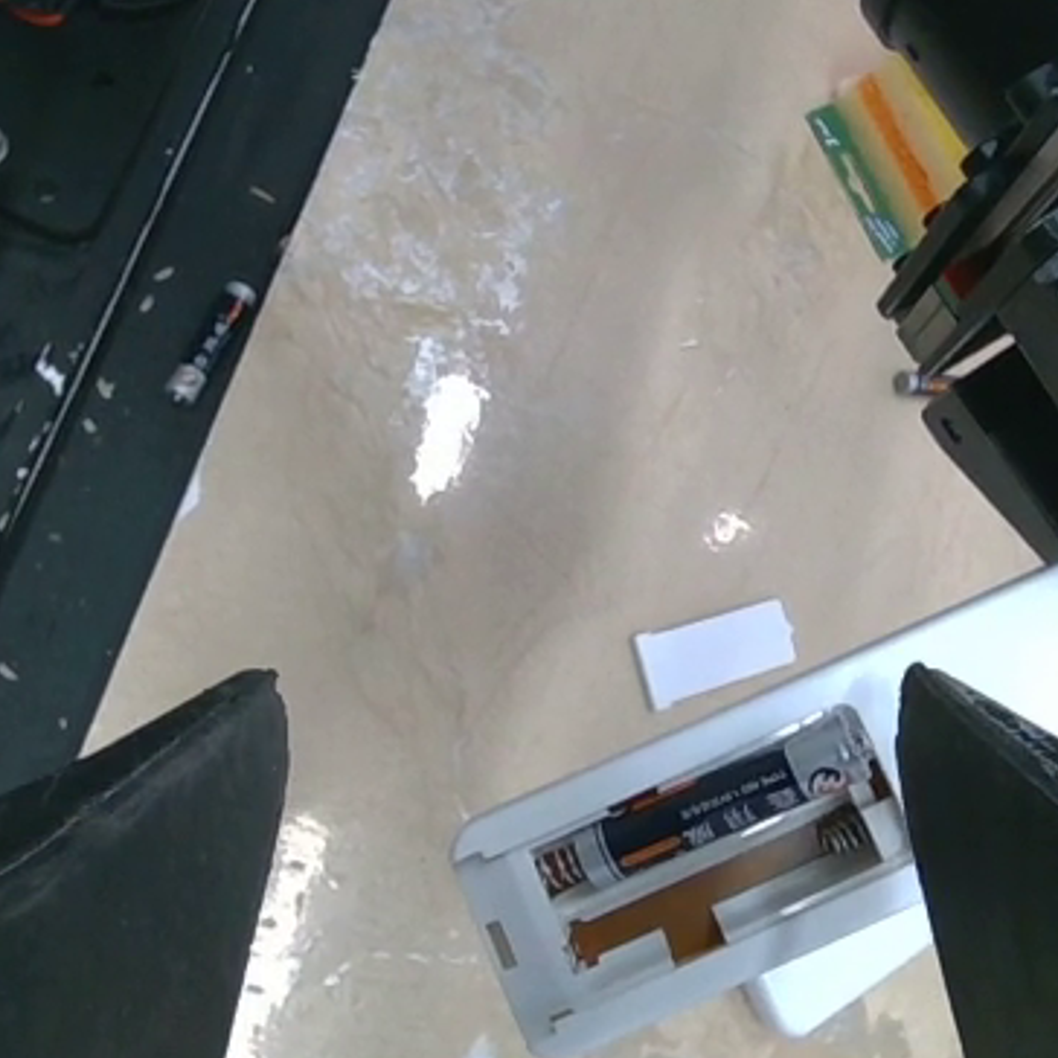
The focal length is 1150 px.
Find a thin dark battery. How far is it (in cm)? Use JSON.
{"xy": [193, 376], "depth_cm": 34.9}
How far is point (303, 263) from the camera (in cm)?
36.4
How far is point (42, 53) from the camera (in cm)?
33.0
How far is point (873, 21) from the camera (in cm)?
19.4
